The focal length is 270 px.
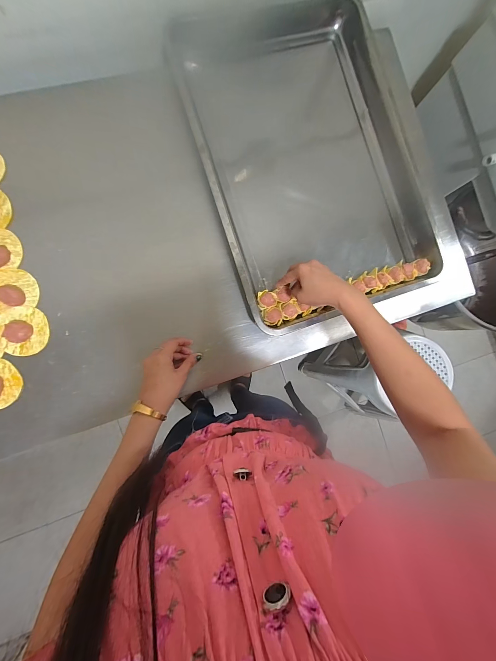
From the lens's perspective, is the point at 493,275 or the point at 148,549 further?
the point at 493,275

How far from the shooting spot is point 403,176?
1.741 feet

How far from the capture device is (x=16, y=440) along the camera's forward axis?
469mm

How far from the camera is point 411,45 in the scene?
637mm

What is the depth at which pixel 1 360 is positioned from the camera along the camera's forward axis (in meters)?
0.46

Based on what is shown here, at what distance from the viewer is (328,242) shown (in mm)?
541

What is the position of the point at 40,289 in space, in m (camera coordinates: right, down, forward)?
(-0.361, -0.073, 0.473)

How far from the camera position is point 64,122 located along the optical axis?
1.792 feet

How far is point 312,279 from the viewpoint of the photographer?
401mm

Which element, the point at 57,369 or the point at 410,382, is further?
the point at 57,369

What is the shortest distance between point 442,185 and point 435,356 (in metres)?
0.53

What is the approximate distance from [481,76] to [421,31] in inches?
7.28

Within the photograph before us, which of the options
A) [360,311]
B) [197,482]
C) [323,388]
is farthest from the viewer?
[323,388]

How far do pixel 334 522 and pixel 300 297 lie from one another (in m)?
0.30

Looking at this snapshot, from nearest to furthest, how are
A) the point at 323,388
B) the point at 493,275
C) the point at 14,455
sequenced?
the point at 14,455
the point at 493,275
the point at 323,388

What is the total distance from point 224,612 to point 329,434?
1.39m

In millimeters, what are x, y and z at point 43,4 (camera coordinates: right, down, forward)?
(-331, -531, 429)

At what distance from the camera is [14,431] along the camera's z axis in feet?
1.54

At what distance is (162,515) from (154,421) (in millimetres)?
206

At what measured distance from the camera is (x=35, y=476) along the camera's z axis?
1.22 meters

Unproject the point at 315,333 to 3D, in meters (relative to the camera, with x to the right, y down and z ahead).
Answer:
(0.134, 0.003, 0.523)

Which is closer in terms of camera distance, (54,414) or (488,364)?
(54,414)

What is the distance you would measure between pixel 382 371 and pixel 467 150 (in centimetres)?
71.2
